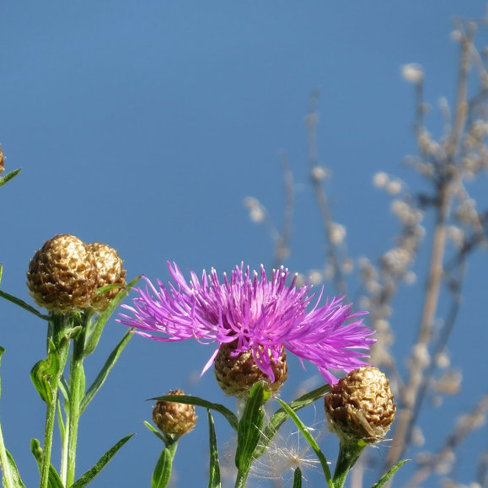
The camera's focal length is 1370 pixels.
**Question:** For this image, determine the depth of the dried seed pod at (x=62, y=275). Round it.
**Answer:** 21 cm

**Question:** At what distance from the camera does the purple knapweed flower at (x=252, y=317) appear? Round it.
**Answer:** 22 cm

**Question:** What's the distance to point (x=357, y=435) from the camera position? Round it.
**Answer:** 21 cm

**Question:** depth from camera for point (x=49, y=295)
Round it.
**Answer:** 21 cm

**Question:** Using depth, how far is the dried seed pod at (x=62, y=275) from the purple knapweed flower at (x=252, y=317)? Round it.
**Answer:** 3 cm

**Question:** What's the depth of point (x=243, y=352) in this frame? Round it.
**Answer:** 22 cm

